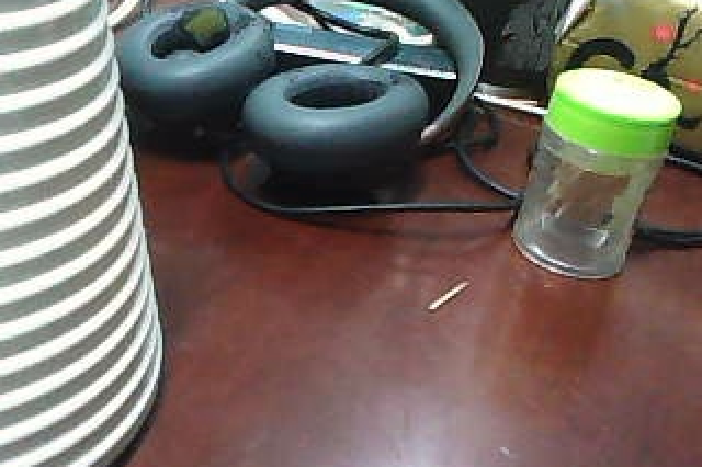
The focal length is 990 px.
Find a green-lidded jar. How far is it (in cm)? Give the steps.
Location: (610, 121)
Endpoints: (559, 272), (626, 72)
Size in pixels = sqrt((626 - 559)**2 + (272 - 72)**2) = 211 px
Physical size ~ 9.0 cm
Distance from the camera = focal length * physical size / size in pixels = 990 * 9.0 / 211 = 42.2 cm
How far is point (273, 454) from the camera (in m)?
0.316
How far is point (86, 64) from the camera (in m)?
0.270
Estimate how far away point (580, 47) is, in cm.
57.0
